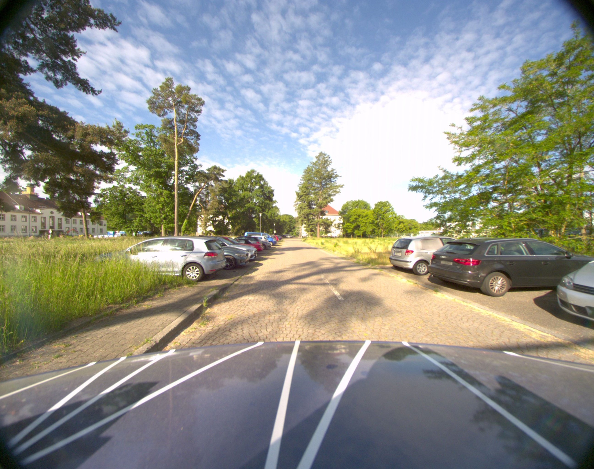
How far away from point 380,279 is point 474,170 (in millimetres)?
7961

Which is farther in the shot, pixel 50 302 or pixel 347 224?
pixel 347 224

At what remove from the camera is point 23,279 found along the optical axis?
3586mm

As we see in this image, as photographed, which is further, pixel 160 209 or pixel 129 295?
pixel 160 209

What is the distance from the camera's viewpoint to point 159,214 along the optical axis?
1886 inches

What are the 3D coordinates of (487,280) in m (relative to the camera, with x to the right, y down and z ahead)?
(4.57, 1.06, 5.04)

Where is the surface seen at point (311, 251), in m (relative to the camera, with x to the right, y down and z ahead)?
(1.32, 1.43, 20.99)

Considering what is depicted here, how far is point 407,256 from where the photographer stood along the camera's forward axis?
7956mm

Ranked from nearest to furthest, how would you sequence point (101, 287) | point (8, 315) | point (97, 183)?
point (8, 315), point (101, 287), point (97, 183)

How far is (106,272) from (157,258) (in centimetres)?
184

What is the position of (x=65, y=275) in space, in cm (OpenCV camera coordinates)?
(-454, 75, 408)

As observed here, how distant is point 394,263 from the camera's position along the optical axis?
8.49 meters

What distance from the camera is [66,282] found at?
362 centimetres

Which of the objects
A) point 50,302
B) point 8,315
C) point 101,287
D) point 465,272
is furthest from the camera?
point 465,272

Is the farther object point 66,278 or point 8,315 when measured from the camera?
point 66,278

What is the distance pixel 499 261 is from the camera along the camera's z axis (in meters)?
5.21

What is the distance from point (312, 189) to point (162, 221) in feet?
144

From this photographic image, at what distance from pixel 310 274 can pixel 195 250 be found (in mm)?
4497

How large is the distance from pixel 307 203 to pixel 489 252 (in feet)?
220

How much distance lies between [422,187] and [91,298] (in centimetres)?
1372

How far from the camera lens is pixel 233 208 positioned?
2750 inches

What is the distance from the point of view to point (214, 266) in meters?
6.92

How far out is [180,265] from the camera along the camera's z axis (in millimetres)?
6536
